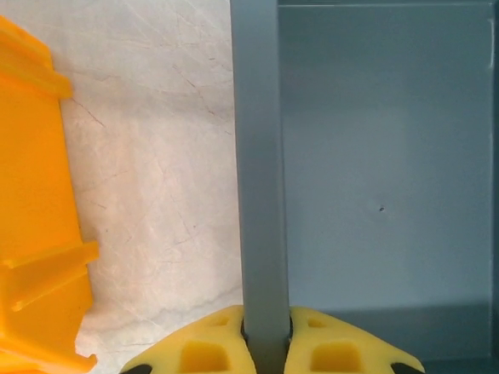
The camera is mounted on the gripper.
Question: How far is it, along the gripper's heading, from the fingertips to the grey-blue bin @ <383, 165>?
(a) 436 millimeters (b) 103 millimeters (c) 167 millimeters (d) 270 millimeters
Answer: b

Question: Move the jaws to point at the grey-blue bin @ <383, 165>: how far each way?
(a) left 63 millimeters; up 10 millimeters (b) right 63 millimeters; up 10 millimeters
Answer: b

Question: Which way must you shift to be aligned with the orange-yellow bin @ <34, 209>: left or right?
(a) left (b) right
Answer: a

